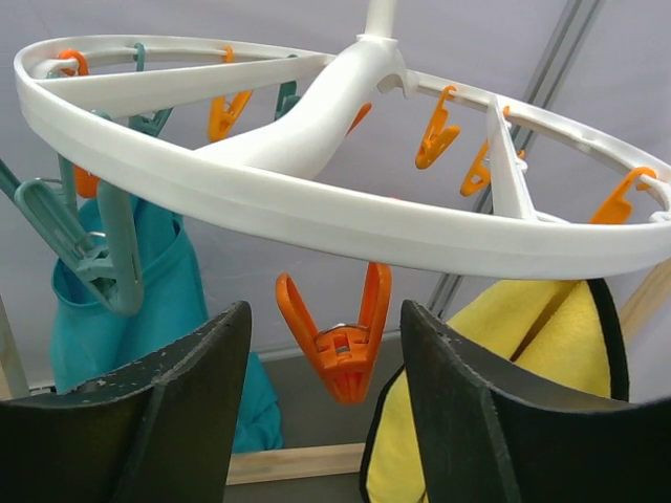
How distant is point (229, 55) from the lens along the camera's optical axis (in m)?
0.270

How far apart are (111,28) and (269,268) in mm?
346

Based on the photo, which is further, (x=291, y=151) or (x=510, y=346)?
(x=510, y=346)

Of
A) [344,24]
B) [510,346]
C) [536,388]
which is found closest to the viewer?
[536,388]

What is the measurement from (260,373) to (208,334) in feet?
1.630

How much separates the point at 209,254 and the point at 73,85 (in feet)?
1.443

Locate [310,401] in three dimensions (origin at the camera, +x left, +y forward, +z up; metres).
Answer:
(0.035, 0.586, -0.210)

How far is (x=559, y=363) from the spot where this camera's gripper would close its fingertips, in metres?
0.181

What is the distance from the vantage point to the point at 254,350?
0.654 m

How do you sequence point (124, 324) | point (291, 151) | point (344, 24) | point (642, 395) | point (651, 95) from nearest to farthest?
point (291, 151), point (124, 324), point (344, 24), point (642, 395), point (651, 95)

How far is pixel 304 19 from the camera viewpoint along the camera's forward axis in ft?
1.413

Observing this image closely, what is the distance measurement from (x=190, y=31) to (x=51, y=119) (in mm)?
343

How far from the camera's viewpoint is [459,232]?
96 millimetres

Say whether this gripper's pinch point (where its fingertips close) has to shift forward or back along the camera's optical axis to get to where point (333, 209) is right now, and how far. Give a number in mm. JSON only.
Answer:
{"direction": "back", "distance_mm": 51}

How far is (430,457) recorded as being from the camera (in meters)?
0.104

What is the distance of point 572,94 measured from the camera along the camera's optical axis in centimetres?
59.7

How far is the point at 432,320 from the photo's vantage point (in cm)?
12.2

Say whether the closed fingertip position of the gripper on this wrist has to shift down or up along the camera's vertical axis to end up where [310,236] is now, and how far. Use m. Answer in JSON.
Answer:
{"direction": "up", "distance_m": 0.025}

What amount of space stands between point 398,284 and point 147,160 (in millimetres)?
657

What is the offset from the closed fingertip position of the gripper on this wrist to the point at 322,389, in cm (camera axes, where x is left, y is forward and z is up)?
(1.6, 46.1, -17.9)

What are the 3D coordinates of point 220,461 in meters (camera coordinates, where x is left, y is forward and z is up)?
(0.030, 0.107, -0.054)

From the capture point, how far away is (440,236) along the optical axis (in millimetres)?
96

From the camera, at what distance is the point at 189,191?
4.13 inches

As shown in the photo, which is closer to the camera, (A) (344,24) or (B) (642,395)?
(A) (344,24)

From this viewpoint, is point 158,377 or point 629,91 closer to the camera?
point 158,377

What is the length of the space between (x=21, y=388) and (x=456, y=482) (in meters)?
0.353

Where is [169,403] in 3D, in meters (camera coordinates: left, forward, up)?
(0.030, 0.073, -0.027)
